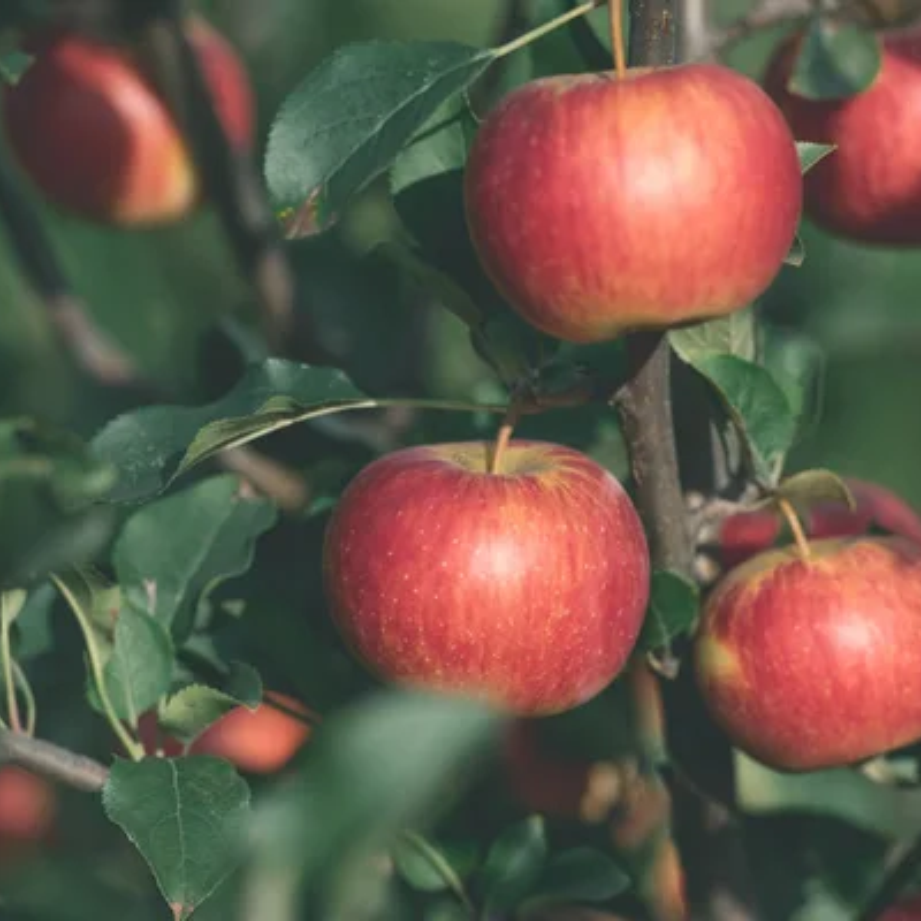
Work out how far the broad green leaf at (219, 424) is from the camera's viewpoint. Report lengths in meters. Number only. 0.617
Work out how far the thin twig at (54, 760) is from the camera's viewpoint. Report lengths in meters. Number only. 0.622
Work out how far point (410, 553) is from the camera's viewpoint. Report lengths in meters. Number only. 0.611
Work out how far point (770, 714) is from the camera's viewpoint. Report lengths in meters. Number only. 0.649
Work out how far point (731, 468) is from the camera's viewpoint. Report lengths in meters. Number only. 0.693
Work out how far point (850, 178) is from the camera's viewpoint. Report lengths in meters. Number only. 0.730
